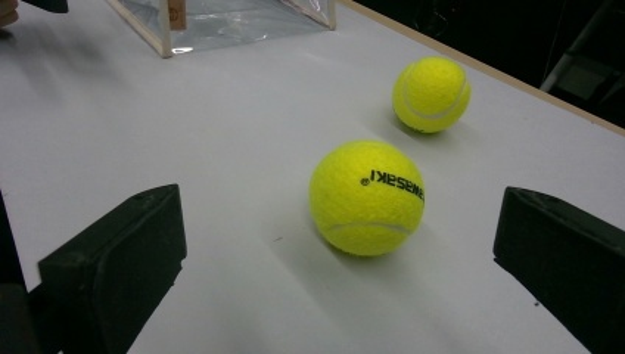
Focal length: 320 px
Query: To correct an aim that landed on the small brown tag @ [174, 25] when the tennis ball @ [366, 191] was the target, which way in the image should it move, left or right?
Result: right
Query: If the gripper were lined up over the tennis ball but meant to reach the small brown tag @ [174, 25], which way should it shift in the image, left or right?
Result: left
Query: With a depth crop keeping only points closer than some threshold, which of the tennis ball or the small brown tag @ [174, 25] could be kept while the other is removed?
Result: the tennis ball
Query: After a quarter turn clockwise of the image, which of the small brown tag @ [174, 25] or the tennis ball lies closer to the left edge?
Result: the tennis ball
